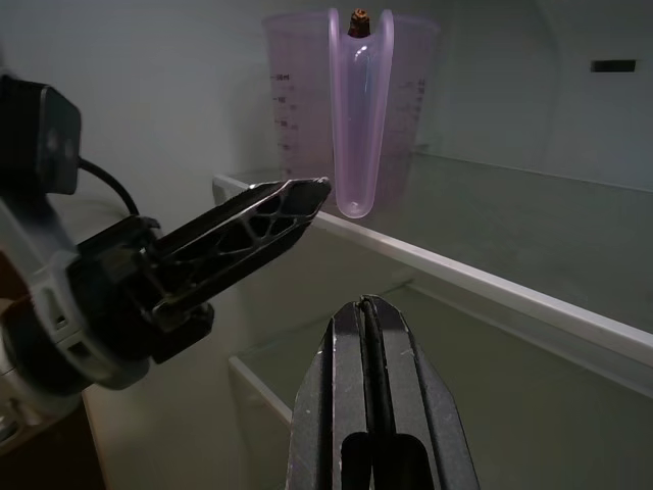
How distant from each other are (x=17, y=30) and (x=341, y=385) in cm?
31.2

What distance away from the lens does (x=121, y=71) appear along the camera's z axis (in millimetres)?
301

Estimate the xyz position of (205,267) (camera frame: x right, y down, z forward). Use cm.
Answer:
(-4.7, 1.1, 16.1)

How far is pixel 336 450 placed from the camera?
6.6cm

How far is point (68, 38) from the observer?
277mm

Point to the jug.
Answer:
(357, 111)

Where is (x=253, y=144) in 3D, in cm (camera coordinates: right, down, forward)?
(-6.7, -8.8, 38.0)

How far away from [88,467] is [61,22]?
1.217 ft

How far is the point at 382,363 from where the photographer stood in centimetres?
7.9

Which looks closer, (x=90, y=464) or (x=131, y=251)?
(x=131, y=251)

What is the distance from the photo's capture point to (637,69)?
1.222 ft

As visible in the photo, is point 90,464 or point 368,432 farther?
point 90,464

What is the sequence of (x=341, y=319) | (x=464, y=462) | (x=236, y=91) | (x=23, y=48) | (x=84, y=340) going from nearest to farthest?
(x=464, y=462)
(x=341, y=319)
(x=84, y=340)
(x=23, y=48)
(x=236, y=91)

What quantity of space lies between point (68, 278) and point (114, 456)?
306 millimetres

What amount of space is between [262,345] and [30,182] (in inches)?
12.62

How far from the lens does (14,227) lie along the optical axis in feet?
0.507

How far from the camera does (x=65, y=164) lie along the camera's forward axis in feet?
0.567

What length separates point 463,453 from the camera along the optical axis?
65 mm
